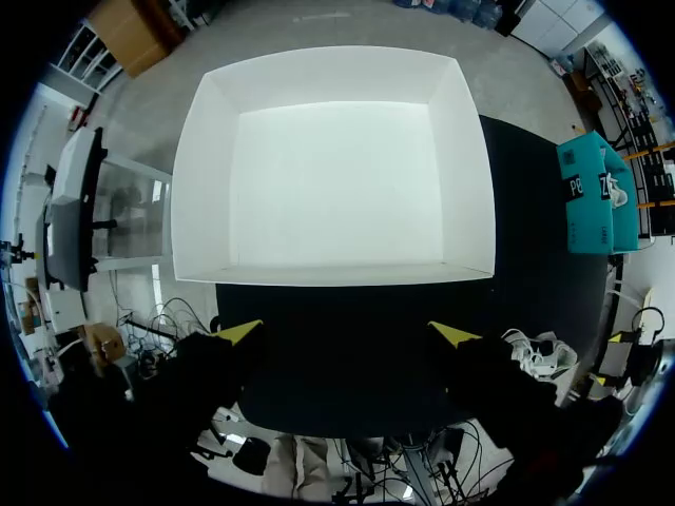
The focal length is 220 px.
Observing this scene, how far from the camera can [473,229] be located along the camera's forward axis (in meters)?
0.25

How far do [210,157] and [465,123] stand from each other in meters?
0.37

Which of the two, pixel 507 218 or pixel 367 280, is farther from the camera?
pixel 507 218

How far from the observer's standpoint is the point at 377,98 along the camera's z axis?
33.9 centimetres

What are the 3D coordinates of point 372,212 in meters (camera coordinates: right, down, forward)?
(0.043, -0.053, 0.347)

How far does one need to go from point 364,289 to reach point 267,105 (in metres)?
0.38

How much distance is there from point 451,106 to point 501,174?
7.54 inches

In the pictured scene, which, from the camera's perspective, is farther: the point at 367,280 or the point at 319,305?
the point at 319,305

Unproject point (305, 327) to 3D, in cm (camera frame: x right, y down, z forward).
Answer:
(-6.7, 13.7, 35.1)

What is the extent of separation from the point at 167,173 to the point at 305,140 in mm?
1520

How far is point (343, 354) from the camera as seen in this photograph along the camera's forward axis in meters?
0.35

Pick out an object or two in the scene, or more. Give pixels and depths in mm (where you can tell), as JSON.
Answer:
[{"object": "white box", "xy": [334, 179], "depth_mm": 347}, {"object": "teal shoebox", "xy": [587, 194]}]

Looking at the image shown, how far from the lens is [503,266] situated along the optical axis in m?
0.35

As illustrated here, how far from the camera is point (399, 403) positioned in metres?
0.35

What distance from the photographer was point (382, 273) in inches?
10.77

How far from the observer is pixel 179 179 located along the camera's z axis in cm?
21.5

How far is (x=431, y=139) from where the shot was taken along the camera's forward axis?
345mm

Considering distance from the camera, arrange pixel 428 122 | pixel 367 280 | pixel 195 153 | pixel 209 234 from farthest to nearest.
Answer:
pixel 428 122 → pixel 209 234 → pixel 195 153 → pixel 367 280
